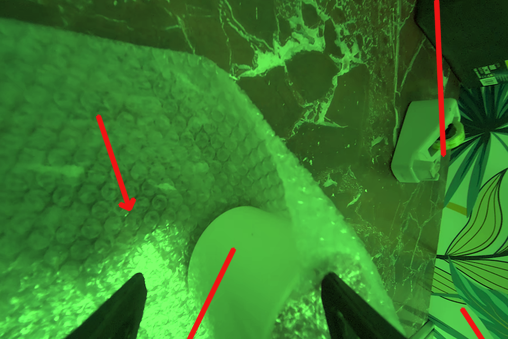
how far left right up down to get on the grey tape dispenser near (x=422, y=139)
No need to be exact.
274 mm to the right, 1 mm up.

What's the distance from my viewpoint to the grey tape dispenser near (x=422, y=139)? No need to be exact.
Approximately 275 mm.

